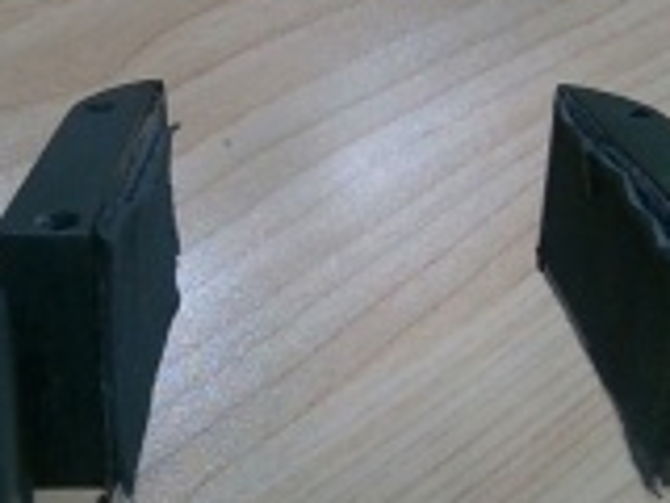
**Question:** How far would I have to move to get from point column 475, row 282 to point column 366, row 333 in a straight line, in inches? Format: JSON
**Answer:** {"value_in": 1}

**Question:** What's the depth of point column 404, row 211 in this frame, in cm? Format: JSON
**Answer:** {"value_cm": 17}

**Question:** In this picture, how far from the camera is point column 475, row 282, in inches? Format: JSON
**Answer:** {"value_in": 7}

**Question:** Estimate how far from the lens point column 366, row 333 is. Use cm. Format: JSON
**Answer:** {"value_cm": 15}

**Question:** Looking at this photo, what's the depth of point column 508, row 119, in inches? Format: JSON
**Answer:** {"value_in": 7}

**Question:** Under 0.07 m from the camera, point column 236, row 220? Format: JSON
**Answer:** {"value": false}

